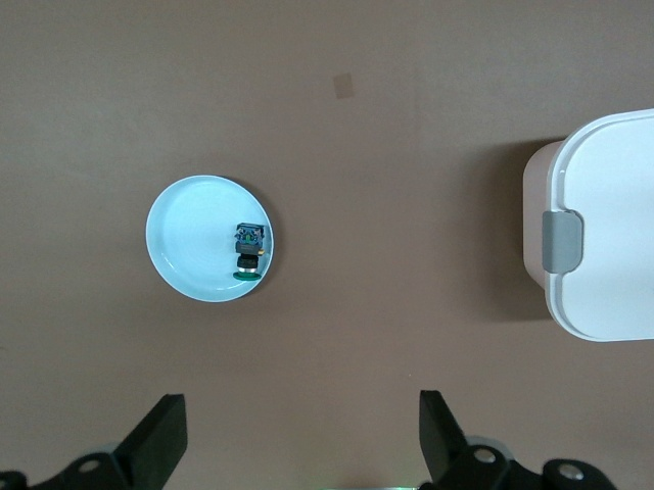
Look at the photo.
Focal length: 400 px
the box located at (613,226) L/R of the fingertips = right
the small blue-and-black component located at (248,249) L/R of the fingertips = left
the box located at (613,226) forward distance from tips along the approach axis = 23.5 cm
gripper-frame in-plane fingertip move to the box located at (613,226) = right by 29.3 cm and up by 6.5 cm
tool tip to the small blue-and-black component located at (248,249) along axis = 39.0 cm
